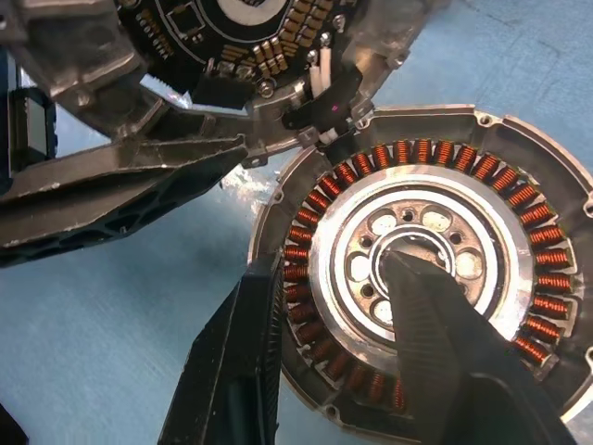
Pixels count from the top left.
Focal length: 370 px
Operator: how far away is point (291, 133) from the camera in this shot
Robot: approx. 11.0 cm
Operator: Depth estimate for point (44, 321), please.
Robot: approx. 18.5 cm
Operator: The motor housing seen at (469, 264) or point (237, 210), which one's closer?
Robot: the motor housing seen at (469, 264)
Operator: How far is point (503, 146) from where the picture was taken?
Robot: approx. 11.3 cm
